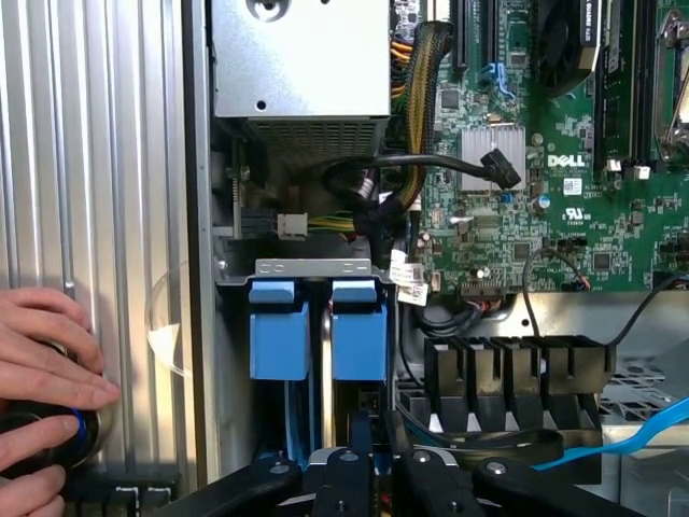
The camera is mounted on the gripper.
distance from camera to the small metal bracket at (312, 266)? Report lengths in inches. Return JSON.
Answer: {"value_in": 6.5}
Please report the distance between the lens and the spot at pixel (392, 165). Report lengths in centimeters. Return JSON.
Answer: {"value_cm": 22.0}
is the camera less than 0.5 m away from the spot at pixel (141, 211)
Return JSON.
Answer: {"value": true}
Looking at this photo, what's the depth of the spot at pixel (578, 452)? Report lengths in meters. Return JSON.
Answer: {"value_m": 0.191}
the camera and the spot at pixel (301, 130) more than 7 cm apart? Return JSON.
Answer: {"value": true}
